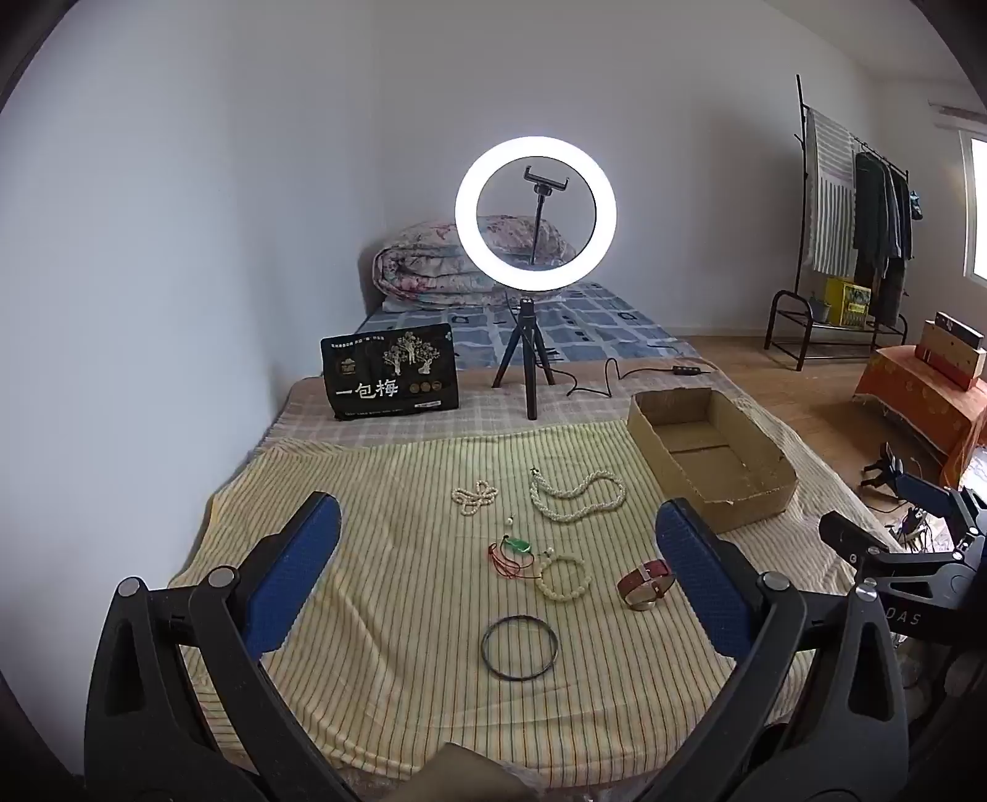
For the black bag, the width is 146 mm.
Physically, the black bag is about 232 mm in length.
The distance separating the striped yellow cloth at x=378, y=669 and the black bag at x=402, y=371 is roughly 477 mm.
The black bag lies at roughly 641 mm from the camera.
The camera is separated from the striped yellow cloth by 256 mm.
